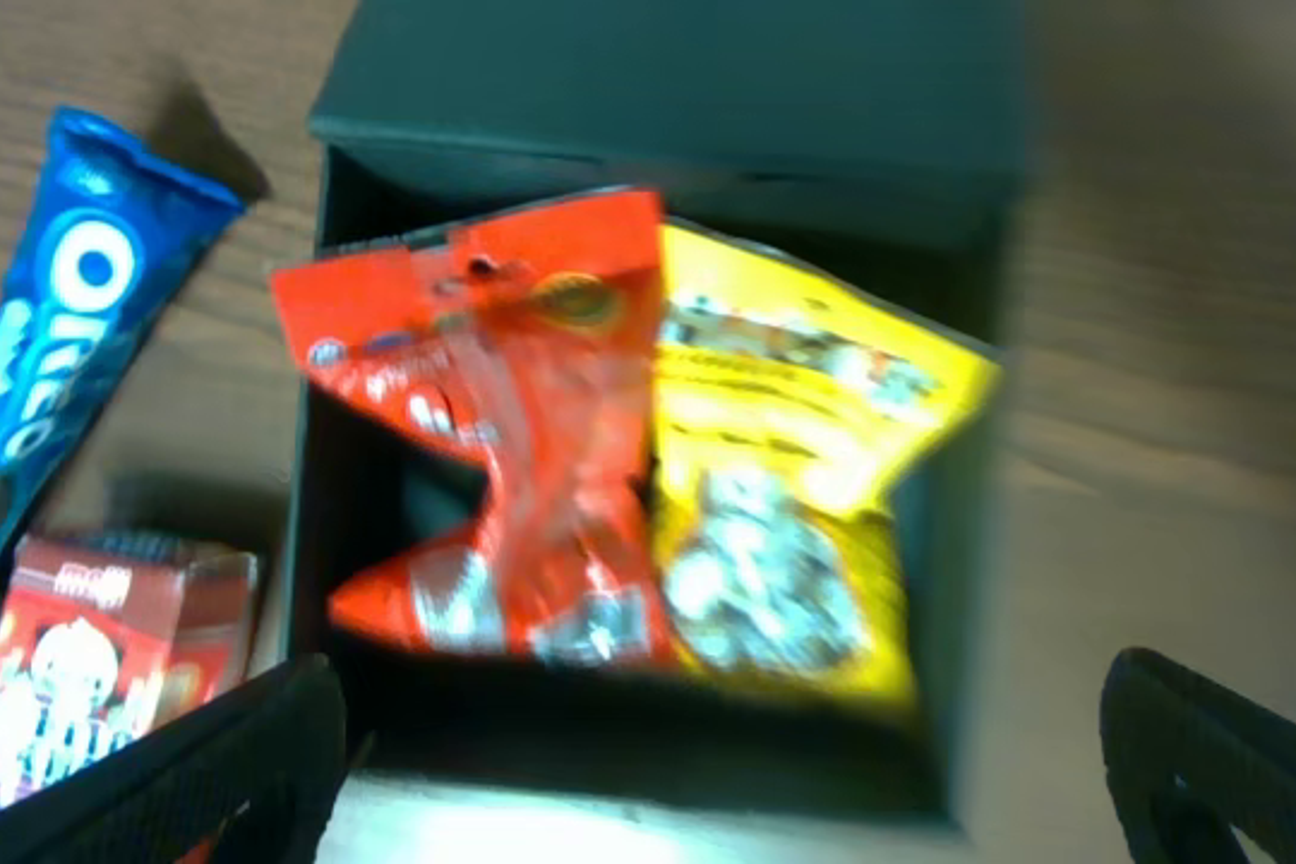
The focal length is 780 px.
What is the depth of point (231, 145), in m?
0.297
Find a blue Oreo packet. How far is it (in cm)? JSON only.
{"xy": [128, 217], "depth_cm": 25.9}
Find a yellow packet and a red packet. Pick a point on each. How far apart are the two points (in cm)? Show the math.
Yellow packet: at (817, 385), depth ~ 24.8 cm
Red packet: at (474, 332), depth ~ 22.6 cm
Gap in the image plane ~ 10.3 cm
Depth gap = 24.8 - 22.6 = 2.2 cm
Total distance = sqrt(gap in the image plane**2 + depth gap**2) = sqrt(10.3**2 + 2.2**2) = 10.5 cm
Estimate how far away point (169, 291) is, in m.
0.287
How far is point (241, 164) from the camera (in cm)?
29.7
